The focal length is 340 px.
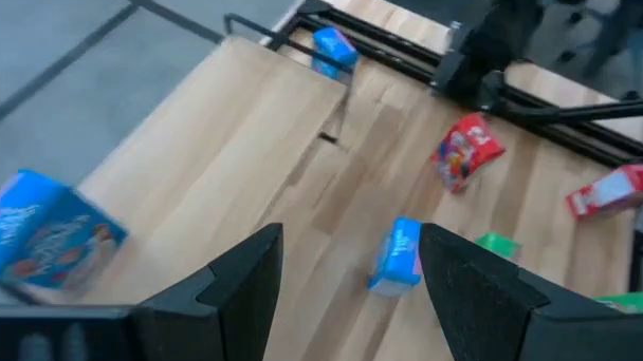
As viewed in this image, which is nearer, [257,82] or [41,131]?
[257,82]

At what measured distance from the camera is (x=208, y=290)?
0.064m

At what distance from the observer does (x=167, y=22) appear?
1.885 metres

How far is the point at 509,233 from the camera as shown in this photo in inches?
22.23

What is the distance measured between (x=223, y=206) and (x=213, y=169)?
50 mm

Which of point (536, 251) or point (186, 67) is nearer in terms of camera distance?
point (536, 251)

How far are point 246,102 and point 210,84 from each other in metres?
0.057

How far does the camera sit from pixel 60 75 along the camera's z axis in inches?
65.99

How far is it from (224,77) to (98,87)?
5.110 ft

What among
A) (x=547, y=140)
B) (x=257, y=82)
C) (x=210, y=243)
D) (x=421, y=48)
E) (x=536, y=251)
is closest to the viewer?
(x=210, y=243)

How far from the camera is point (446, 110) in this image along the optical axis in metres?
0.670

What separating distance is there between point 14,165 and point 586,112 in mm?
1973

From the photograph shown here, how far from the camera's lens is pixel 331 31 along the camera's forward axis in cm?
55.6

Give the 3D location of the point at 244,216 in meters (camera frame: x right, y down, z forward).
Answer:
(-0.087, 0.041, 0.388)

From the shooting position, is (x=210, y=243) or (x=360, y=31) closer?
(x=210, y=243)

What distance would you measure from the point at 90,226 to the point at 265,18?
192.3 centimetres

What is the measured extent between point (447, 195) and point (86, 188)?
524mm

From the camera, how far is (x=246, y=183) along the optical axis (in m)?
0.406

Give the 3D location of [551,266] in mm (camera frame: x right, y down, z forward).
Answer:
(372, 139, 545)

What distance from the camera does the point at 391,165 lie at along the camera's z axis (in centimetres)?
60.5

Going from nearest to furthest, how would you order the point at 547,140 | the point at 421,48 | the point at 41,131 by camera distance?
the point at 547,140 < the point at 421,48 < the point at 41,131

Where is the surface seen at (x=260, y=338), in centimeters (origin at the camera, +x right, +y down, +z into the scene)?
(-1.5, 3.8, 8.3)

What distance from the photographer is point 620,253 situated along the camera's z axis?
1.851ft
